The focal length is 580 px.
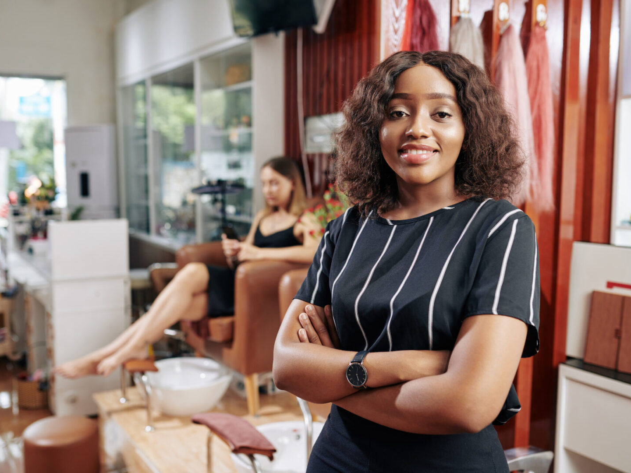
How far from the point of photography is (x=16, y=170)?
6085 millimetres

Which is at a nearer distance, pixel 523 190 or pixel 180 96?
pixel 523 190

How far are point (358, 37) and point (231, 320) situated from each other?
1720 millimetres

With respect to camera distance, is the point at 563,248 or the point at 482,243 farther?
the point at 563,248

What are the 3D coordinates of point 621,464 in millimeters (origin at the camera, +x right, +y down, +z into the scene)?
(967, 721, 1841)

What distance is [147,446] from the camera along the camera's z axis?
8.61ft

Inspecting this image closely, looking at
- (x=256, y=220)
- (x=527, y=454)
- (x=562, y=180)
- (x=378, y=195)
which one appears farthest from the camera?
(x=256, y=220)

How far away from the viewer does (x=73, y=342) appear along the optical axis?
3.39 meters

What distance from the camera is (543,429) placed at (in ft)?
7.55

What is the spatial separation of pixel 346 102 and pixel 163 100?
4457 mm

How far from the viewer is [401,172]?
100 cm

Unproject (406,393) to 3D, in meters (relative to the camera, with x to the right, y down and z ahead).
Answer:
(0.14, 0.24, 0.90)

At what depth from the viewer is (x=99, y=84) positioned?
6338 mm

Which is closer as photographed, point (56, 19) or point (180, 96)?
point (180, 96)

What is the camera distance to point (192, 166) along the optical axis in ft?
15.7

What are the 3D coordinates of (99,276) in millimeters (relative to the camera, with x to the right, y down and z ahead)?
(-1285, 238, 3432)

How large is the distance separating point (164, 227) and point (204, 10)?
6.54 feet

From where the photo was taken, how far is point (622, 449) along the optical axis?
1846 mm

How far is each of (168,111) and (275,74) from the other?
164cm

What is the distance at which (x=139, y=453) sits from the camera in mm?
2598

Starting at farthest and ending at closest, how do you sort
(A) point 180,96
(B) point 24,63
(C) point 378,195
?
(B) point 24,63
(A) point 180,96
(C) point 378,195

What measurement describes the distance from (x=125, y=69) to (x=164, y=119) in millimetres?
1185

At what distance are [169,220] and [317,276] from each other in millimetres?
4345
